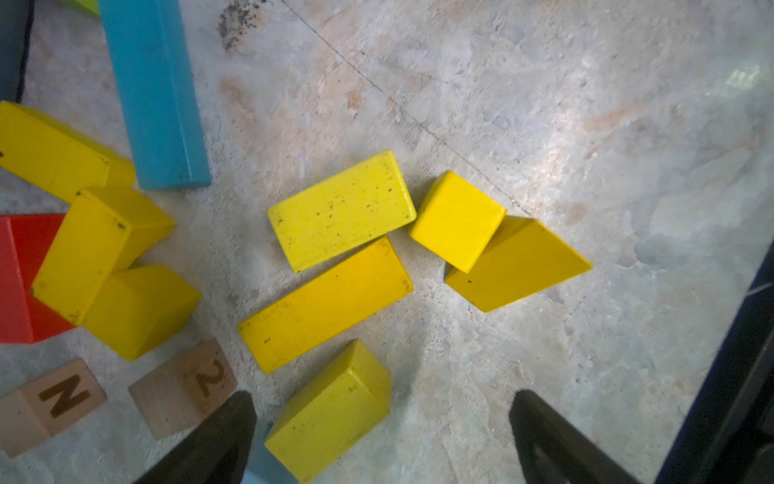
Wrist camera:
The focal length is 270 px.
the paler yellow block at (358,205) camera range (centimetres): 11.4
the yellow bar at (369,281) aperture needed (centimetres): 2.8
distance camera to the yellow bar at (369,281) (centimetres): 13.2
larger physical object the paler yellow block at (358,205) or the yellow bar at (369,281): yellow bar
